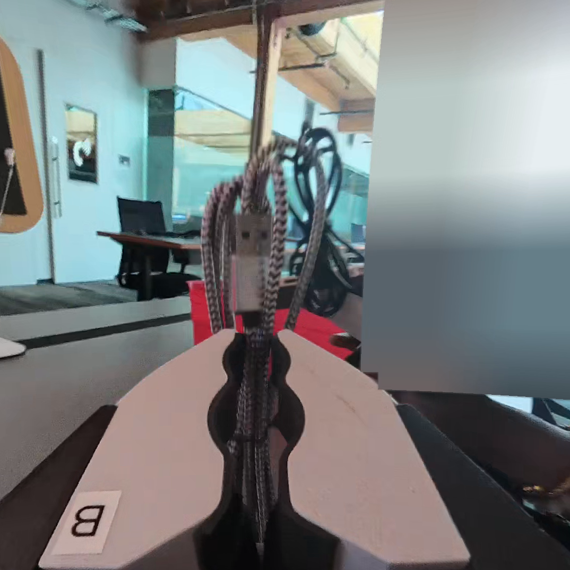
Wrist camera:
Input: What's the distance from my viewpoint to the spot at 94,474?
(a) 3.4 centimetres
(b) 14.5 centimetres
(c) 7.0 centimetres
Output: (c)
Input: please estimate depth for the spot at 307,561
(a) 4.1 centimetres
(b) 6.3 centimetres
Output: (b)
Input: What's the spatial distance between the spot at 174,439 and the spot at 200,382?
Output: 2.0 centimetres
Input: Tell me which of the spot at 62,539 and the spot at 200,382 sits nearer to the lens.
(a) the spot at 200,382
(b) the spot at 62,539
Output: (b)
Input: Can you tell if the spot at 284,412 is more than 20 centimetres away from the camera?
(a) No
(b) Yes
Output: (a)
Input: Give the depth of the spot at 140,466 relative to the camera.
(a) 13.4 centimetres
(b) 7.3 centimetres
Output: (b)
